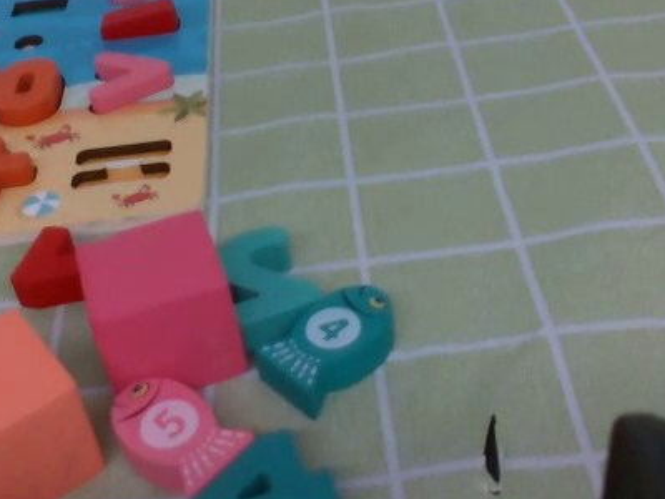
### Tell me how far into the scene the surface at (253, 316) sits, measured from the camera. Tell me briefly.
Roughly 27.8cm.

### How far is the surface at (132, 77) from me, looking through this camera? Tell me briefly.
Around 37.8cm.

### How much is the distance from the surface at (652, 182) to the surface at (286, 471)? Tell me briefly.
Close to 15.6cm.

